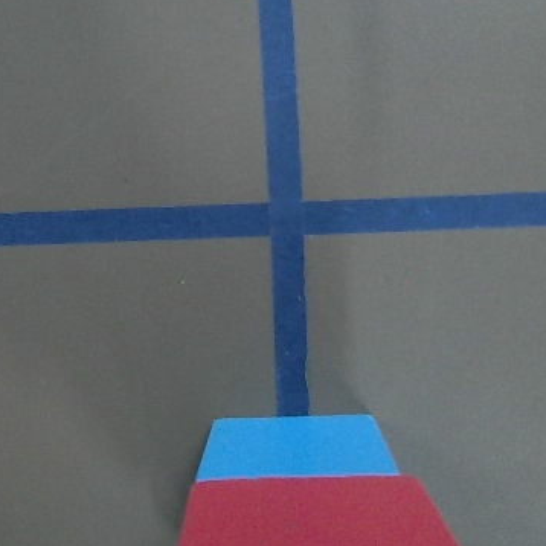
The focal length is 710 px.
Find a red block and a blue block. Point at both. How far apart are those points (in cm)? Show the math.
Red block: pixel (348, 539), depth ~ 13.3 cm
Blue block: pixel (336, 440), depth ~ 19.3 cm
Offset across the image ~ 0.4 cm
Depth offset = 19.3 - 13.3 = 6.0 cm
Distance = sqrt(offset across the image**2 + depth offset**2) = sqrt(0.4**2 + 6.0**2) = 6.0 cm
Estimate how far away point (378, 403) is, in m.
0.214
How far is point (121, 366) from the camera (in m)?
0.216
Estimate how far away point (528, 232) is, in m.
0.209
